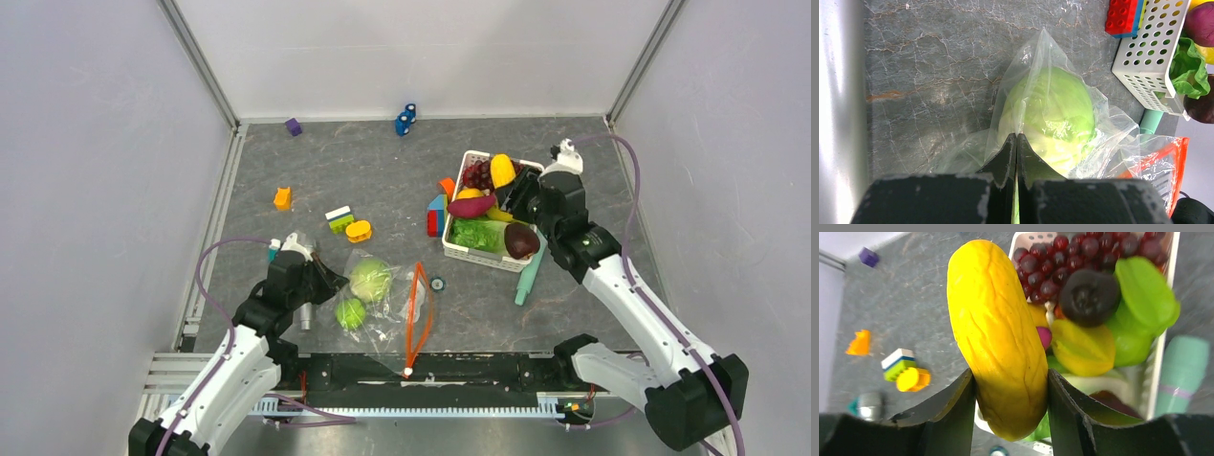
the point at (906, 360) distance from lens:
486 mm
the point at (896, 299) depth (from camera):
582 mm
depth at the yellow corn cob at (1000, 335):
116 mm
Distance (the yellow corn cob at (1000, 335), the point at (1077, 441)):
62 mm
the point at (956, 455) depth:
89 mm
